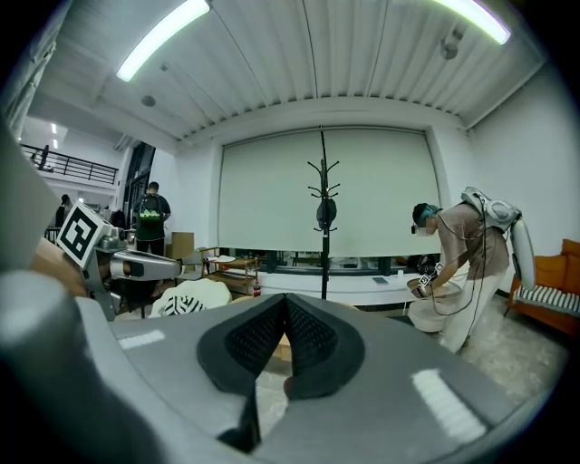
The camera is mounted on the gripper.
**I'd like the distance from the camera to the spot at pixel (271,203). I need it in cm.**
It's roughly 191 cm from the lens.

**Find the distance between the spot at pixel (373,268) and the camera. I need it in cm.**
Approximately 174 cm.

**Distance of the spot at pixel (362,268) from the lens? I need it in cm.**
I'd say 179 cm.

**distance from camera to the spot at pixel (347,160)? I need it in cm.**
167 cm from the camera.

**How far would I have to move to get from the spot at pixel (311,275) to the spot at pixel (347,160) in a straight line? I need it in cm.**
Approximately 165 cm.

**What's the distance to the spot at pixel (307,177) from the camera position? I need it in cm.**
It's about 180 cm away.

